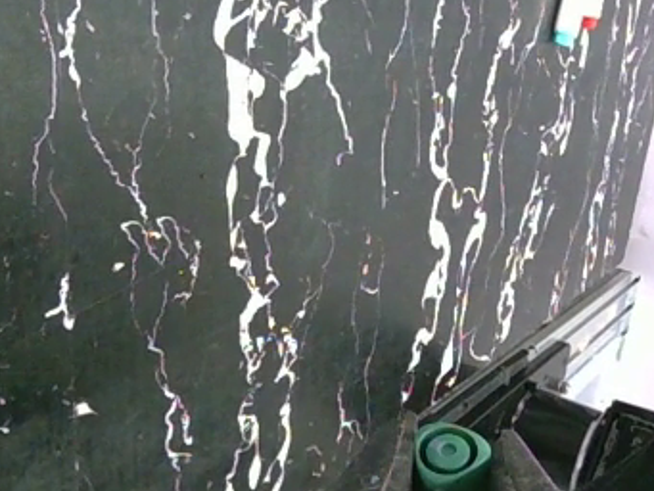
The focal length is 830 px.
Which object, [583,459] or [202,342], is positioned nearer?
[202,342]

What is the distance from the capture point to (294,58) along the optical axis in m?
0.29

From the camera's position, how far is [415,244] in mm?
393

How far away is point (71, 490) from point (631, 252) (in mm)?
641

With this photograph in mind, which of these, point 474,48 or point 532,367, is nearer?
point 474,48

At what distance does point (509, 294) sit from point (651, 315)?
0.34 m

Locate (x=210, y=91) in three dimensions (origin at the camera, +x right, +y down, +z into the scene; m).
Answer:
(-0.033, -0.045, 0.260)

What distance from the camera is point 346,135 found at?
0.32m

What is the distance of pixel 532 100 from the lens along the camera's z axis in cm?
46.3

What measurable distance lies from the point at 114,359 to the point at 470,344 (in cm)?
27.4

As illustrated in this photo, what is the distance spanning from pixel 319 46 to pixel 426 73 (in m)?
0.08

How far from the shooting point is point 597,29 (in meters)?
0.52

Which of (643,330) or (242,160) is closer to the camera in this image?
(242,160)

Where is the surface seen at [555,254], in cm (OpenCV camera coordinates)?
(16.1, 0.6, 57.1)

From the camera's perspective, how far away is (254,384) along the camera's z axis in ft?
1.03

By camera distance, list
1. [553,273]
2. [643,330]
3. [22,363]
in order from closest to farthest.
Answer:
[22,363]
[553,273]
[643,330]

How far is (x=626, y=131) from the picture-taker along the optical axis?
0.64 m

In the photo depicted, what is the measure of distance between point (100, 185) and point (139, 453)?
9.1cm

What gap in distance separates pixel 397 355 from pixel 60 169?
22.3 centimetres

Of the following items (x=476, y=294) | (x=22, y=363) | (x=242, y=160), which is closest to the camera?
(x=22, y=363)

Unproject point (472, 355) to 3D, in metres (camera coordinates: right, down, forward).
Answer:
(0.088, 0.066, 0.489)

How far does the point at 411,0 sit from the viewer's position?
1.107 ft

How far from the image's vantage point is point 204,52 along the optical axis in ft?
0.83
